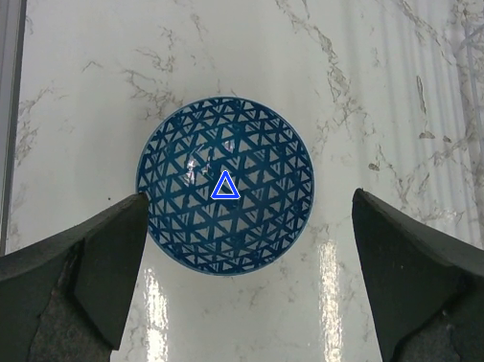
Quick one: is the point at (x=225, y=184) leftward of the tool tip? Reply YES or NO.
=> YES.
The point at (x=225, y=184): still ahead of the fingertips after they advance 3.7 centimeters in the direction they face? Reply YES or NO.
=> YES.
